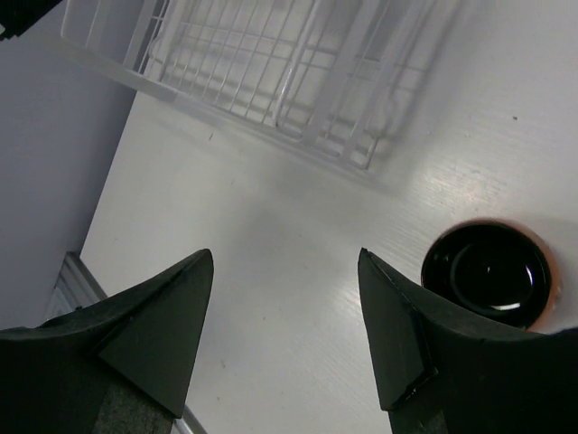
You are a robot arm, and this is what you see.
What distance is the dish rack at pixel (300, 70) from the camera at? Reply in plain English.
Maybe 15.4 inches.

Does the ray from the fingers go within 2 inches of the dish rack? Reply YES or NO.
NO.

